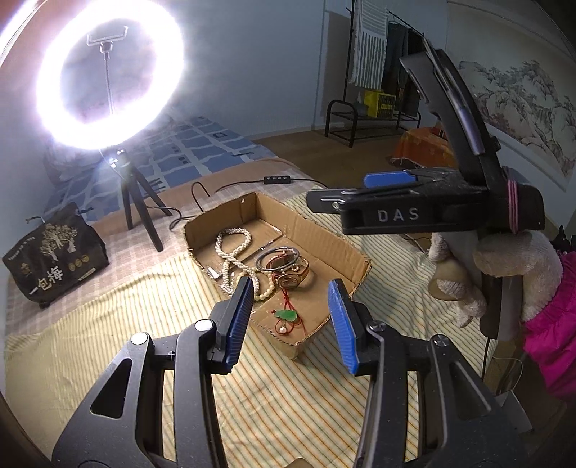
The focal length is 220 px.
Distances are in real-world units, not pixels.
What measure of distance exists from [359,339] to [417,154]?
1707 mm

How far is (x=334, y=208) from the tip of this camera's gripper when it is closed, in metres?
0.063

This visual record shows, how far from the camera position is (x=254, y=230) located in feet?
1.371

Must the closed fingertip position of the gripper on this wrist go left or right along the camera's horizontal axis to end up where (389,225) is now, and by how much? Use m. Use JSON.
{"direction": "right", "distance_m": 0.051}

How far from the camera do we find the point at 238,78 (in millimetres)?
1410

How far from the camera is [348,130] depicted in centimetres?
212.8

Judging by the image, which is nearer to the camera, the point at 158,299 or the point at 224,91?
the point at 158,299

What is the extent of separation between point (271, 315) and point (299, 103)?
2039 millimetres

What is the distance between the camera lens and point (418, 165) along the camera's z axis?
4.623ft

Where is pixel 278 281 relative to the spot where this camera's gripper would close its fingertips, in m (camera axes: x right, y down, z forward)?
(-0.015, 0.041, 0.177)

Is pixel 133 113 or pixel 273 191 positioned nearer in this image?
pixel 133 113

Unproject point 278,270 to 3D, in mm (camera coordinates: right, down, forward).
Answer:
(-14, 62, 320)

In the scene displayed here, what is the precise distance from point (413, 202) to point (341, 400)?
243mm

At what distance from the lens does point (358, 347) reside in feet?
0.212

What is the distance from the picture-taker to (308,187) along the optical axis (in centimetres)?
55.5

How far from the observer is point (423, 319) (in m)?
0.281

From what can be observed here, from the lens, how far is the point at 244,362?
23.9cm

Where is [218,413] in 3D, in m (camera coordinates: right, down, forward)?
(-0.082, 0.216, 0.183)

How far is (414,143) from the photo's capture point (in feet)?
4.455

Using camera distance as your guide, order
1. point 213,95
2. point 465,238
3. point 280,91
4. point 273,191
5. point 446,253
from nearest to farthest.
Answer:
point 465,238 < point 446,253 < point 273,191 < point 213,95 < point 280,91

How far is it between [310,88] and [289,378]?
7.224 feet

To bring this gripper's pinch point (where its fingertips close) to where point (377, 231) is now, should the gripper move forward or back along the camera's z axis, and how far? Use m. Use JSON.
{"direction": "back", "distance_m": 0.024}

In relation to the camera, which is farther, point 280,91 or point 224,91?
point 280,91

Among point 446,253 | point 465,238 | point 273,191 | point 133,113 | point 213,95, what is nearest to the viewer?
point 465,238

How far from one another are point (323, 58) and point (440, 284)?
2.268m

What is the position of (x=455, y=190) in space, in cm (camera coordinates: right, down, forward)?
(8.2, -1.8, 8.6)

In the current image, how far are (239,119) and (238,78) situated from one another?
1.174 feet
